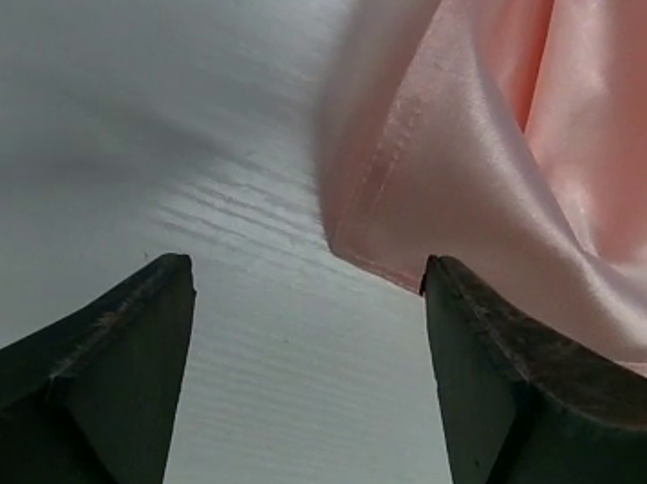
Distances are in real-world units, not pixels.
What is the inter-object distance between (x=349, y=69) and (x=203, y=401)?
102 mm

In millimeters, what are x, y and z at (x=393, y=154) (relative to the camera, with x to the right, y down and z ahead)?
(17, -22, 172)

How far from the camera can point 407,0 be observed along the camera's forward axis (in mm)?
173

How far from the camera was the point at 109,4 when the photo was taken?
151mm

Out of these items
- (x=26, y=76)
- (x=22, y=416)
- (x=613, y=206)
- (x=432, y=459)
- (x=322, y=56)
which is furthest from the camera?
(x=432, y=459)

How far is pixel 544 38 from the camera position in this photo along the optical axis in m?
0.190

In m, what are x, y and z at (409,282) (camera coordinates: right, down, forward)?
(0.025, 0.011, 0.205)

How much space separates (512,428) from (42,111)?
12.3cm

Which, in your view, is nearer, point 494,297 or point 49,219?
point 494,297

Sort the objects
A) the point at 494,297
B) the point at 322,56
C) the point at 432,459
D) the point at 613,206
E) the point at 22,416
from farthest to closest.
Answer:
the point at 432,459
the point at 613,206
the point at 322,56
the point at 494,297
the point at 22,416

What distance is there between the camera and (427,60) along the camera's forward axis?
16.1cm

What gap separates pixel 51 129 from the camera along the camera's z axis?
158 millimetres

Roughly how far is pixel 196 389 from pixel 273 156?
0.071 metres

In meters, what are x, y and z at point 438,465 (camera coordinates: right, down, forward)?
(0.040, 0.077, 0.250)

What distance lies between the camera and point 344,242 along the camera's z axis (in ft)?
0.641

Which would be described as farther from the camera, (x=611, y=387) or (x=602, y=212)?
(x=602, y=212)

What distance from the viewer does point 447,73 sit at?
0.526 ft

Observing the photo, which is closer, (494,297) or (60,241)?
(494,297)

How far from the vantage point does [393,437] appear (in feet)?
0.778

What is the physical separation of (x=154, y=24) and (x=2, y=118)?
0.039m

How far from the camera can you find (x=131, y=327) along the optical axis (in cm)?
10.7

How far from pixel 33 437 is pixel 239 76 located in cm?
11.1

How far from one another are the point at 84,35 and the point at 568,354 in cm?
11.9
